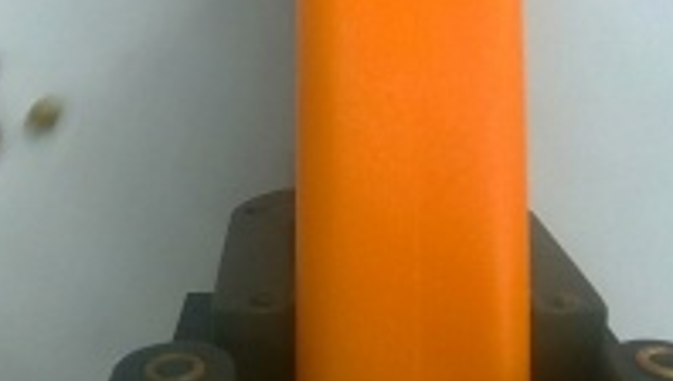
Operator: Could you check if the brush near 412,110 is closer to the camera than 40mm? (Y/N)
Robot: N.
Operator: How far do you reckon the brush near 412,110 is from point 185,250? No need to be exact. Reply in plain English.
Robot: A string stretched from the brush near 412,110 to point 185,250 would measure 76mm.
Operator: I'm wondering how far point 107,205 is from point 613,178. No need to be exact. Reply in plain English.
Robot: The distance separating point 613,178 and point 107,205 is roughly 109mm.
Operator: quick check: point 185,250 or point 613,178 closer to cam? Reply in plain English.
Robot: From the camera's viewpoint, the closer of point 185,250 and point 613,178 is point 185,250.
Operator: the camera and point 107,205 more than 74mm apart? (Y/N)
Robot: Y.
